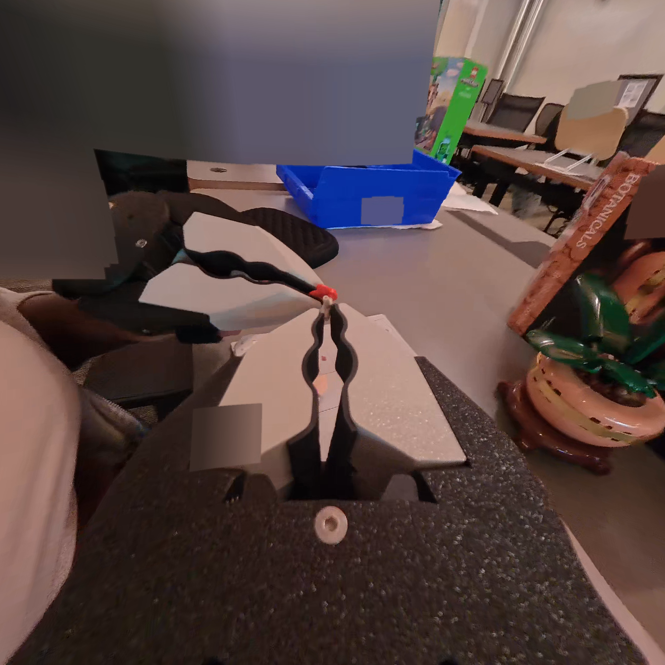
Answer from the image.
Input: distance from camera to pixel (124, 413)? (in cm)
Output: 26.3
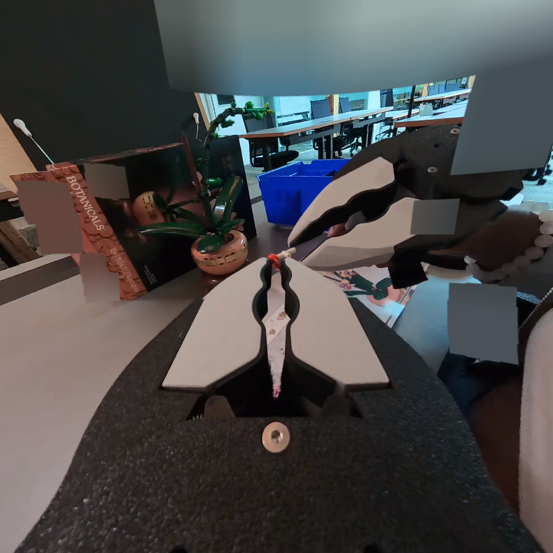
Input: distance from camera to pixel (82, 544)? (in cm)
Output: 3.7
